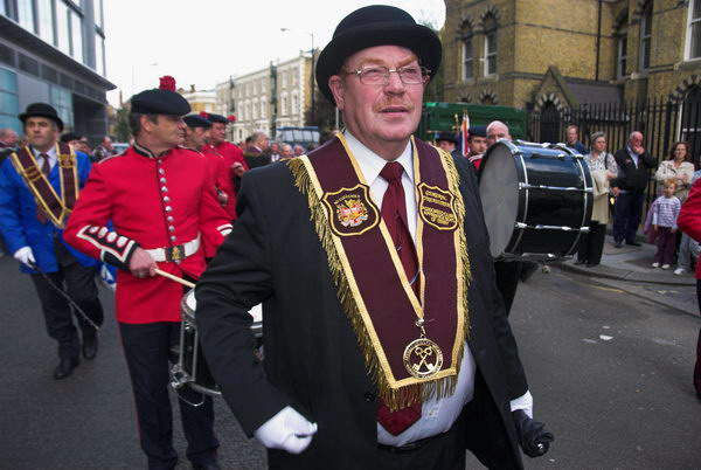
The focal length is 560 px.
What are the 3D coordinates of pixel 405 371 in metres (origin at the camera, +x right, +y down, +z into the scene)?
(0.16, 0.40, 1.65)

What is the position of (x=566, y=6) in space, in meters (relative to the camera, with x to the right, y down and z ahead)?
(8.30, -8.80, 21.67)

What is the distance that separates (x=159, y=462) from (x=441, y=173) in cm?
227

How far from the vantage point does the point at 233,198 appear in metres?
7.91

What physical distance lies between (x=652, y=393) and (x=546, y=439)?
125 inches

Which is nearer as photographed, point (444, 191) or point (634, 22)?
point (444, 191)

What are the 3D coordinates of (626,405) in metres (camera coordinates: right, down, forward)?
(2.03, 1.25, 4.14)

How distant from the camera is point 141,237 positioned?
3.08 metres

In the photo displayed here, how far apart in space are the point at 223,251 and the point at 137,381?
1.71 m

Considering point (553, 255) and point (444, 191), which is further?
point (553, 255)

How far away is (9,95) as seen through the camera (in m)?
18.0

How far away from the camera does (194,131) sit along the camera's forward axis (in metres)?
6.90

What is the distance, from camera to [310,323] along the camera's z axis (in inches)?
64.7

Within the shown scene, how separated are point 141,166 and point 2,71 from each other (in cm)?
1779

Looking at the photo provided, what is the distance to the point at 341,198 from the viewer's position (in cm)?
173

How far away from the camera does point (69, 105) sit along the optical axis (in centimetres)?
2602

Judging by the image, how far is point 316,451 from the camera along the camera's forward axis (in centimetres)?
166

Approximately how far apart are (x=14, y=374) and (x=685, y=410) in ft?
17.3

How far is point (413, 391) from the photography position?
166 centimetres

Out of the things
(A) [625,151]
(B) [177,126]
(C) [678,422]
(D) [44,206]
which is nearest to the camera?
(B) [177,126]

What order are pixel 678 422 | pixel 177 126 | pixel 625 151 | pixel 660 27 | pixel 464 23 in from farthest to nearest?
pixel 464 23, pixel 660 27, pixel 625 151, pixel 678 422, pixel 177 126

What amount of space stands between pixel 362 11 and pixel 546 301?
594cm

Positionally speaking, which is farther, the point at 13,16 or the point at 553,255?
the point at 13,16
